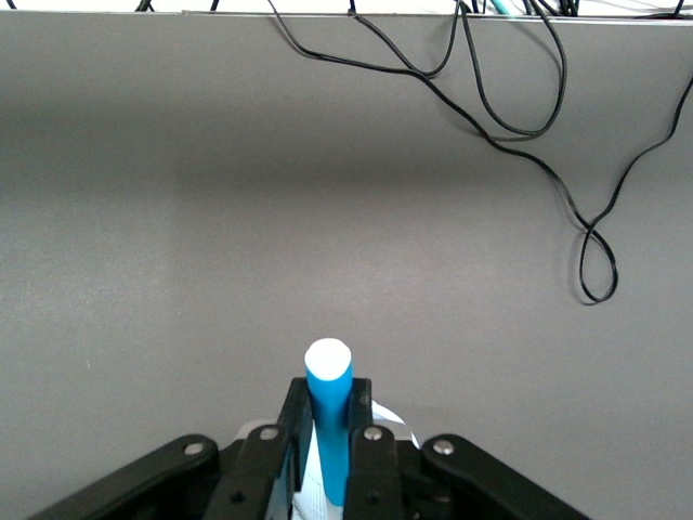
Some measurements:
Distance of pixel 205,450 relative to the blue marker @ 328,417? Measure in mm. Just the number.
47
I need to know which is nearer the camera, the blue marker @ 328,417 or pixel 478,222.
blue marker @ 328,417
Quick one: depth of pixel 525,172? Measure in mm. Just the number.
426
